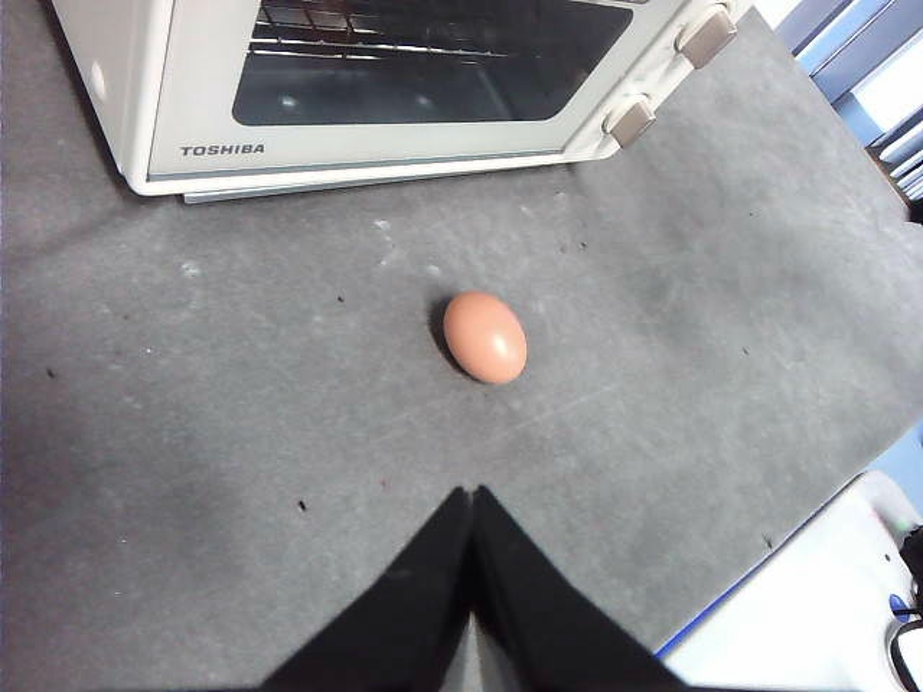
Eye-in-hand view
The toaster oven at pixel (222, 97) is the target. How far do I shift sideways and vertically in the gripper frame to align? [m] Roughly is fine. left 0.11 metres and up 0.07 metres
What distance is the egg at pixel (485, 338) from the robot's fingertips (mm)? approx. 254 millimetres
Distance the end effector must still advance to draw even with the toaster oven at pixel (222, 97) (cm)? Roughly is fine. approx. 20 centimetres
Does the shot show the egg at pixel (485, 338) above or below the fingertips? above
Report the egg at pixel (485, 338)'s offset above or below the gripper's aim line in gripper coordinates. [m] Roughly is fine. down 0.06 metres
